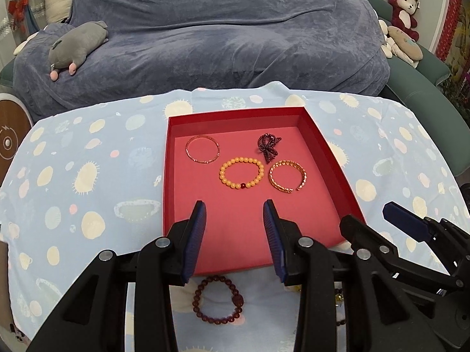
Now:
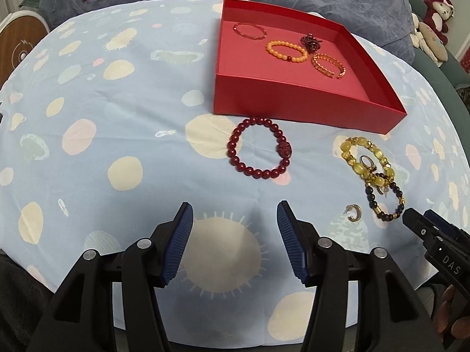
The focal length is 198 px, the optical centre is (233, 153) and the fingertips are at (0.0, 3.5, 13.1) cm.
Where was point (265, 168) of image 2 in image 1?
[223, 316]
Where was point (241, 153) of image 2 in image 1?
[203, 308]
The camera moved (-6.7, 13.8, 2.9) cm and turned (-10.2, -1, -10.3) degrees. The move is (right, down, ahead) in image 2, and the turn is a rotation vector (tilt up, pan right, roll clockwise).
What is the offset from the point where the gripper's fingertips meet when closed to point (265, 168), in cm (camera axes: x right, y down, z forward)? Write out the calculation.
Same point in image 1: (223, 316)
Lens distortion: too large to triangulate
Depth by eye ~ 17.3 cm
Right of the camera = (x - centre x) * depth / focal length = (265 - 233) * 17.3 / 198 = 2.8 cm
Down from the camera = (y - centre y) * depth / focal length = (168 - 153) * 17.3 / 198 = 1.3 cm
From the fingertips = (right, down, depth) - fingertips = (2.8, 1.3, 17.3) - (0.0, 3.5, 13.1) = (2.8, -2.2, 4.2) cm
Between the fingers? no
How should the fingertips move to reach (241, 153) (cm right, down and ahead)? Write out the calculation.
Same point in image 1: (203, 308)
Lens distortion: too large to triangulate
Depth by eye ~ 17.7 cm
Right of the camera = (x - centre x) * depth / focal length = (241 - 233) * 17.7 / 198 = 0.7 cm
Down from the camera = (y - centre y) * depth / focal length = (153 - 153) * 17.7 / 198 = 0.0 cm
From the fingertips = (right, down, depth) - fingertips = (0.7, 0.0, 17.7) - (0.0, 3.5, 13.1) = (0.7, -3.5, 4.6) cm
Between the fingers? no
